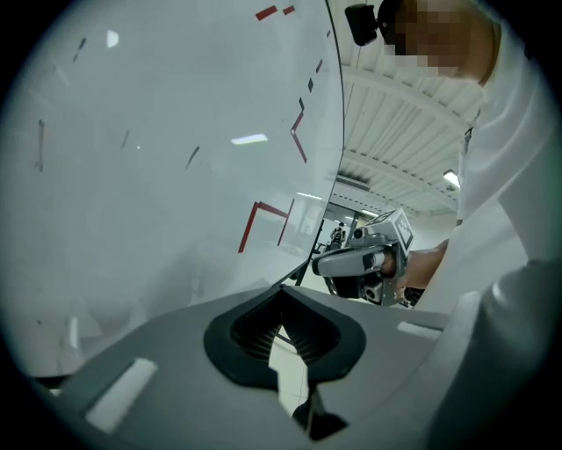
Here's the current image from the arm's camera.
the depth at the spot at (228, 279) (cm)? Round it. That's 19 centimeters.
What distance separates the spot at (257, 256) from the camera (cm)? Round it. That's 25 centimeters.
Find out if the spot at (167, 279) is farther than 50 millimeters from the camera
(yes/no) yes
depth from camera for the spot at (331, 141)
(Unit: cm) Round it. Approximately 50 centimeters.
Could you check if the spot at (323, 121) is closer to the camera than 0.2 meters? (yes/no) no
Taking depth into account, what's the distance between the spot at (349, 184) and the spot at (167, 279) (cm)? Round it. I'd say 442 centimeters.
